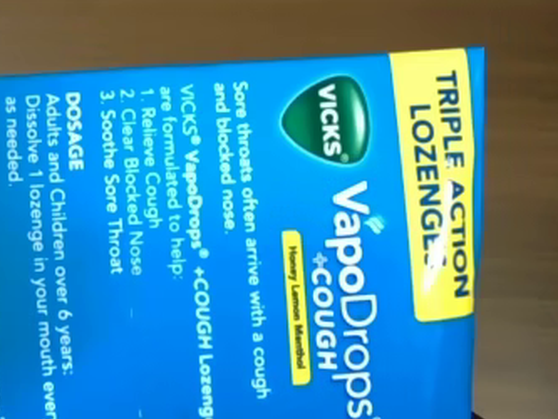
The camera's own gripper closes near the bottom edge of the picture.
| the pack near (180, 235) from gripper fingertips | 4 centimetres. |
